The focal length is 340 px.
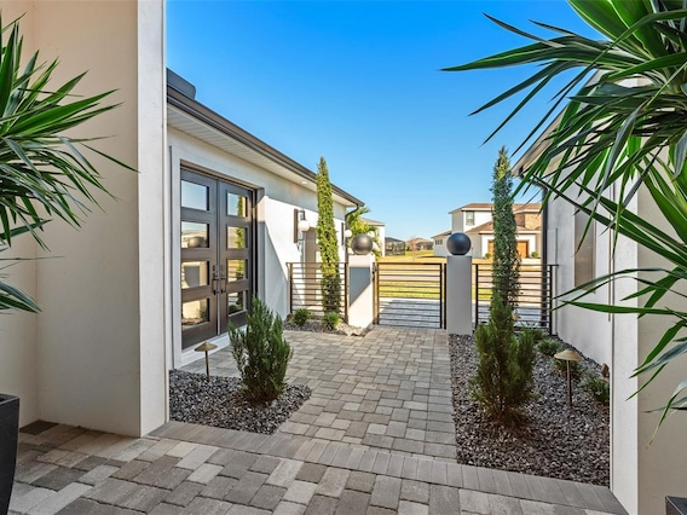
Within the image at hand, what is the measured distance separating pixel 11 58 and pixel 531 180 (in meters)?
2.31

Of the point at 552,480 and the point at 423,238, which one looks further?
the point at 423,238

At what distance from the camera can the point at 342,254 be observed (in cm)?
1331

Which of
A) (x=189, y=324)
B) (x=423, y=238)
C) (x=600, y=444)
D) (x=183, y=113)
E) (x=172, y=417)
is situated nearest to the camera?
(x=600, y=444)

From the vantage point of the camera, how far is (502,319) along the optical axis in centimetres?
329

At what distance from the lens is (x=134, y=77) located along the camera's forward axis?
267 centimetres

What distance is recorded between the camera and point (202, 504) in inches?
75.6

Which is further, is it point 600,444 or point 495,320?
point 495,320

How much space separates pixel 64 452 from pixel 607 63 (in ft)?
12.0

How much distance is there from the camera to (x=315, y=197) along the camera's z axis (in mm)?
10346

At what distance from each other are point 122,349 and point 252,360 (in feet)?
3.60

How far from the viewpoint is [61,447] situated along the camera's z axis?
253cm

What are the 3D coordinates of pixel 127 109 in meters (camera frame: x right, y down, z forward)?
(-1.63, -1.13, 2.68)

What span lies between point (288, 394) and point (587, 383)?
10.3 ft

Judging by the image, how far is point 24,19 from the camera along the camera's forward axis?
2.90 metres

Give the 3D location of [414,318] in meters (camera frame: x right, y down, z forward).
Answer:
(1.75, 1.49, 8.26)

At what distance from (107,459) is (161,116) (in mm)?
2562

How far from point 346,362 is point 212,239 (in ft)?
9.67

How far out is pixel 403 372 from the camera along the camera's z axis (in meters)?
4.40

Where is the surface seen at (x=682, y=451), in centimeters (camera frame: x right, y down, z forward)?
(170, 97, 162)

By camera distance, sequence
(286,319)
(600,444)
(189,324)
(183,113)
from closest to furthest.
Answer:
(600,444), (183,113), (189,324), (286,319)

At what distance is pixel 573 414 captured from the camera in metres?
3.07

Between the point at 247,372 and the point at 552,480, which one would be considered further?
the point at 247,372
